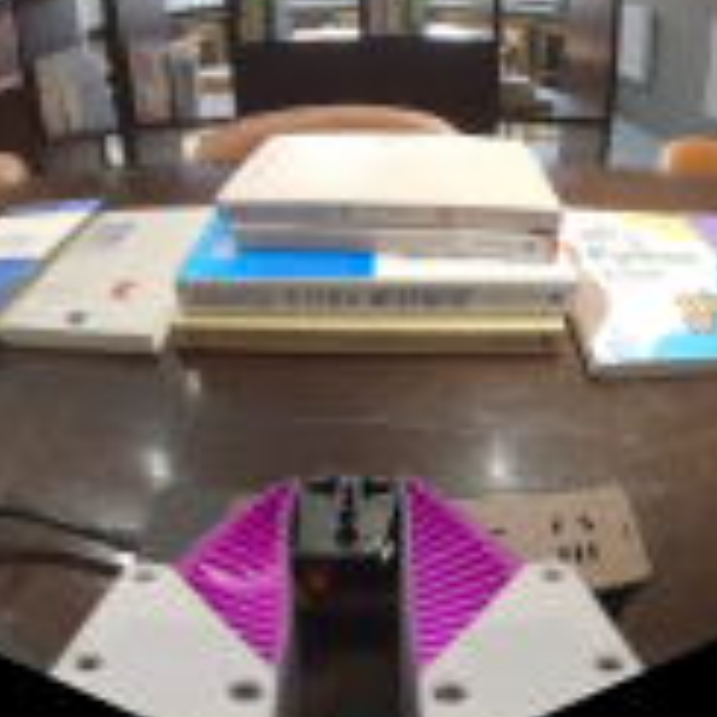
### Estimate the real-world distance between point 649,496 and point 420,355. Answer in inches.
roughly 6.9 in

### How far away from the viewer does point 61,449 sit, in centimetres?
The camera is 27.7 cm from point 61,449.

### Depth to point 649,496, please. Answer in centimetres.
Around 24.1 cm.

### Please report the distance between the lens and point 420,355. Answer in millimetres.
Roughly 344 mm.

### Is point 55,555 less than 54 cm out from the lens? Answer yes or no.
yes

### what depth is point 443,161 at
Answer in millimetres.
The camera is 380 mm from point 443,161.

